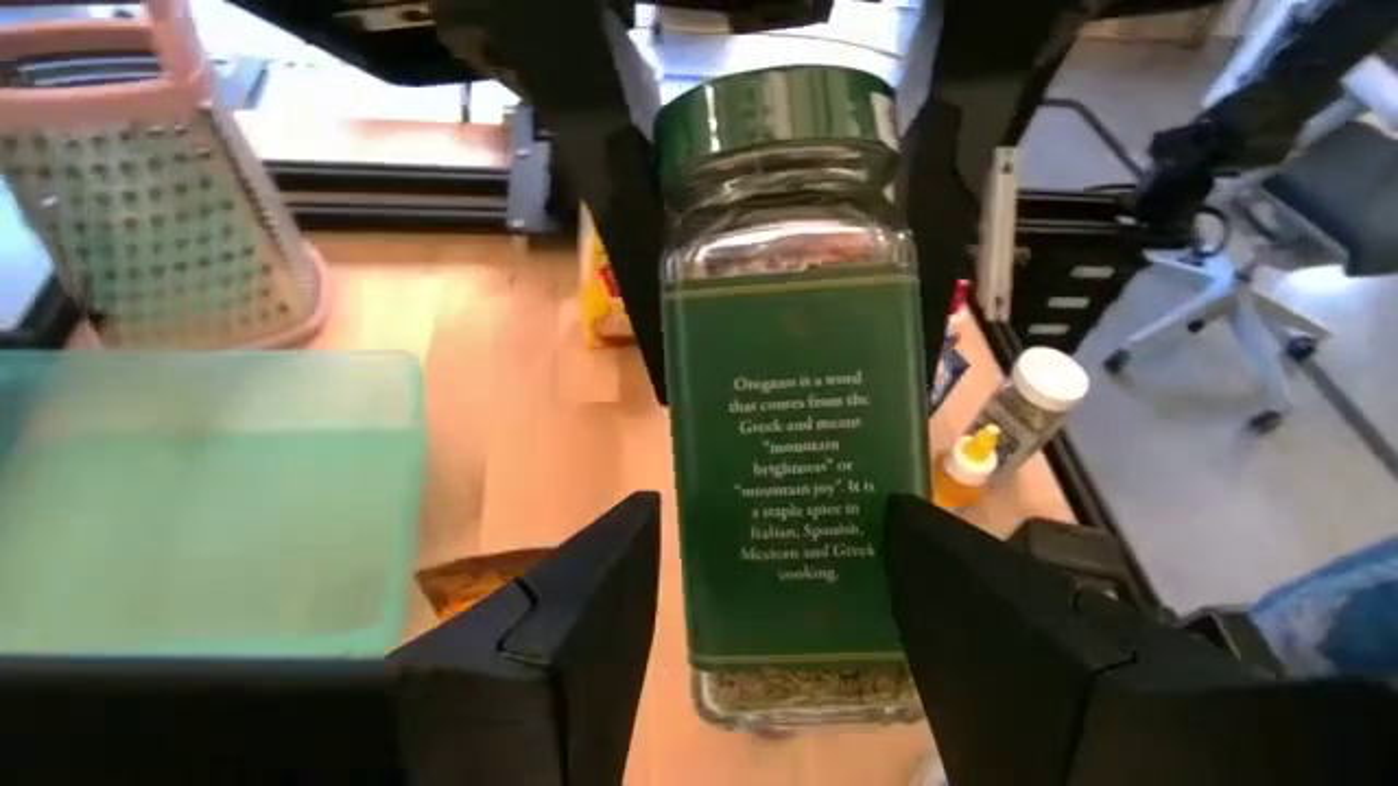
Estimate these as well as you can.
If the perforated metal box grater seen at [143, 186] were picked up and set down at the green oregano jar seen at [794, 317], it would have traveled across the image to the right.
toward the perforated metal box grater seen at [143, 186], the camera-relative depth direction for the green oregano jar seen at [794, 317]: farther
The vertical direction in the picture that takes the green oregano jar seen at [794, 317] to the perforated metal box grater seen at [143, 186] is up.
